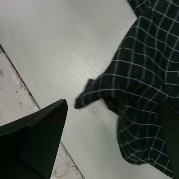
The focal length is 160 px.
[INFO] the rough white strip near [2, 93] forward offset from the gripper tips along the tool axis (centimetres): 9
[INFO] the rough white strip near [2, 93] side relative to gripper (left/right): left
